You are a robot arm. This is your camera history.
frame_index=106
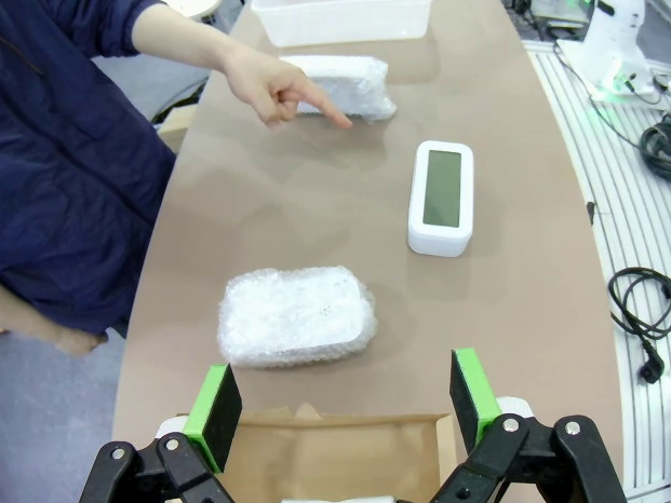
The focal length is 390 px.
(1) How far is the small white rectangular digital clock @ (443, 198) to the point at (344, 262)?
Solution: Close to 13.6 cm.
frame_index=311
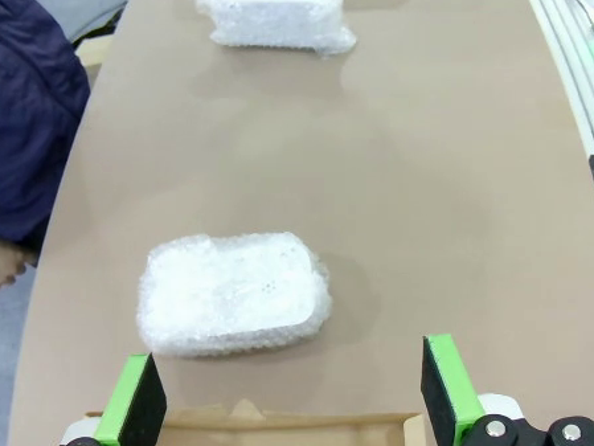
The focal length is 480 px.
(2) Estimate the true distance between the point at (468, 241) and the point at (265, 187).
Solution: The distance is about 20.8 cm.
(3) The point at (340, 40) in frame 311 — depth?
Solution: The depth is 54.1 cm.
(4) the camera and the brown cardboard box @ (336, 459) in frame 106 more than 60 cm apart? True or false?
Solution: False
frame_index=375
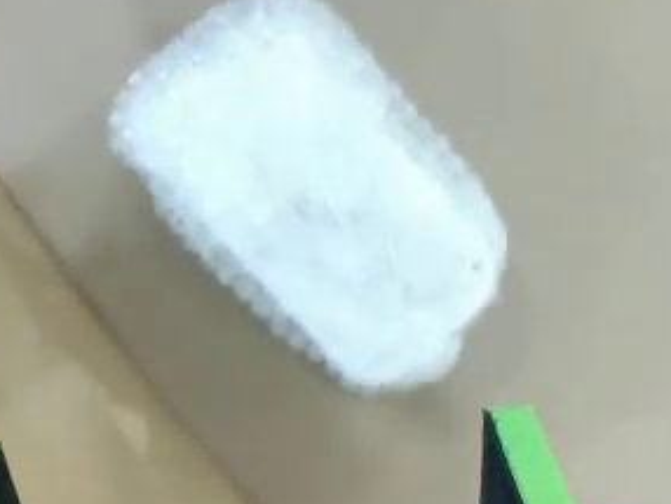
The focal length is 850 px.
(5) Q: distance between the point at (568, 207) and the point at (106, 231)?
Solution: About 19.9 cm, straight-line.
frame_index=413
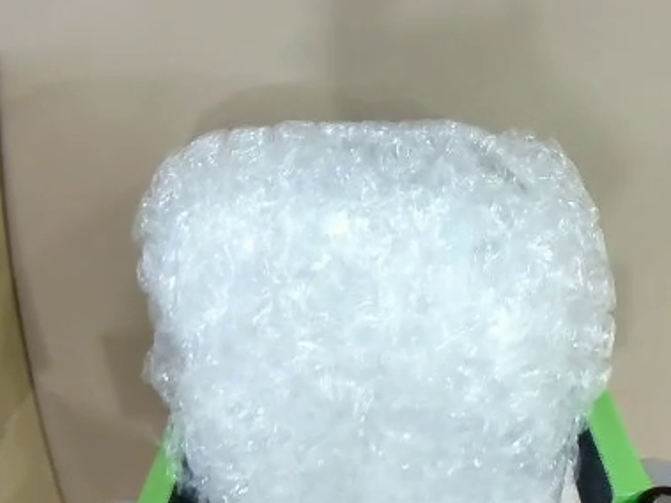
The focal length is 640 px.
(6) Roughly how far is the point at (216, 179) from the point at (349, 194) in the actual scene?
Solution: It comes to 2.2 cm.
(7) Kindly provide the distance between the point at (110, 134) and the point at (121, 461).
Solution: 10.4 cm or so.
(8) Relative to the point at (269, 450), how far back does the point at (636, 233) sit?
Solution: by 5.9 cm
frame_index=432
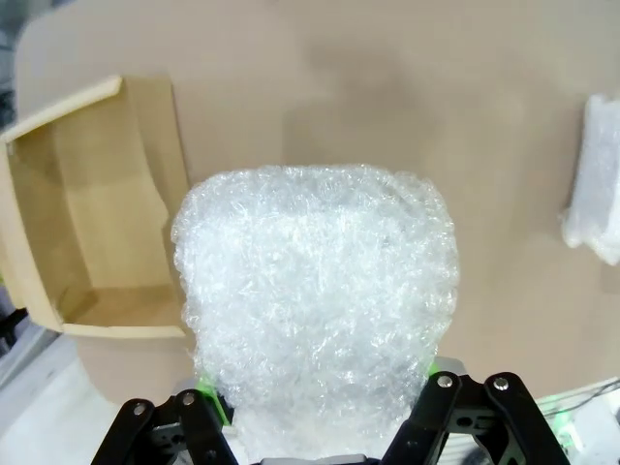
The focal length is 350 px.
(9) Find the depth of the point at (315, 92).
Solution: It's about 31.8 cm away.
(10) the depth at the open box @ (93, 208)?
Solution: 37.2 cm or so.
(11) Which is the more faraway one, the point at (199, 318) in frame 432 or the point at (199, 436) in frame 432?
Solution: It's the point at (199, 318) in frame 432.
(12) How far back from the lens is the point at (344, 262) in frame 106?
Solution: 45.9 cm from the camera.
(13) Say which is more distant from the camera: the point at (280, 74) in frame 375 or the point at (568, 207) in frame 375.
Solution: The point at (568, 207) in frame 375, by depth.
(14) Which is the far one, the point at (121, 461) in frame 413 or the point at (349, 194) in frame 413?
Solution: The point at (121, 461) in frame 413 is further away.
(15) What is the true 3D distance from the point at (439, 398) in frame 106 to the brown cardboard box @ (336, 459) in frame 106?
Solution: roughly 12.2 cm
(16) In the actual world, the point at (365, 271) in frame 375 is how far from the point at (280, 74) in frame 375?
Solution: Straight line: 7.5 cm.
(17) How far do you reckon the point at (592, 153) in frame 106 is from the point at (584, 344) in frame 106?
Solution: Somewhere around 45.9 cm.
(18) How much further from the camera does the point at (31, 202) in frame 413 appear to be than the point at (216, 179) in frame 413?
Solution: 6.4 cm farther.
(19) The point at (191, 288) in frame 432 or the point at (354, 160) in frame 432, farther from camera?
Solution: I think the point at (354, 160) in frame 432.
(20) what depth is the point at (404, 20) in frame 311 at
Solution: Roughly 57.4 cm.
